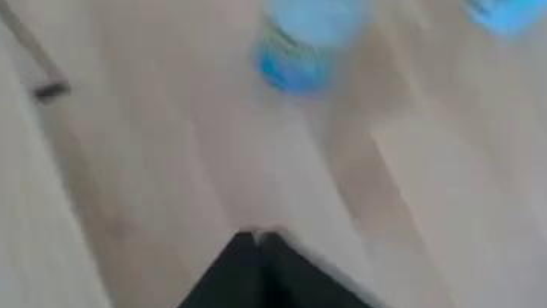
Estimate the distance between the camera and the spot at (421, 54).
I'd say 18.2 inches.
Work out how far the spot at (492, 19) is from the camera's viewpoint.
Roughly 18.1 inches from the viewpoint.
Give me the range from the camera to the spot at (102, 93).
Approximately 16.5 inches.
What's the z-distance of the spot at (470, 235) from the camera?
It's 16.8 inches away.
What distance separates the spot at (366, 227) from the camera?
I'd estimate 16.5 inches.
